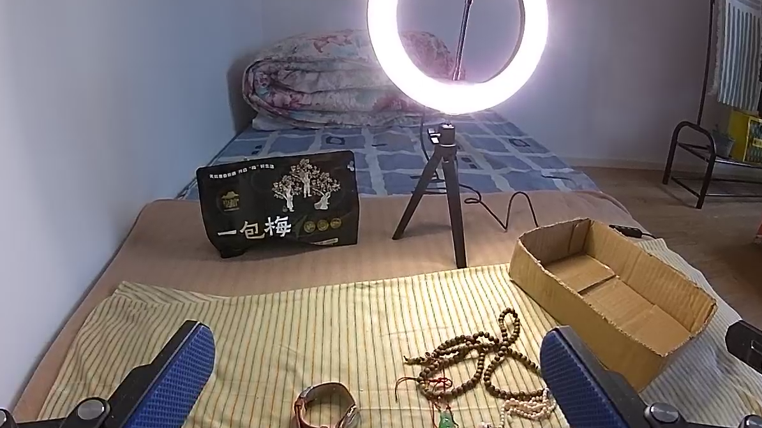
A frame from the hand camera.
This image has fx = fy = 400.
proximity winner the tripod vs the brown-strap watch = brown-strap watch
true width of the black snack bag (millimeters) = 126
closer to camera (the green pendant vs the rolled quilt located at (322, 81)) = green pendant
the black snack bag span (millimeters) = 236
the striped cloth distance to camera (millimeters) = 445
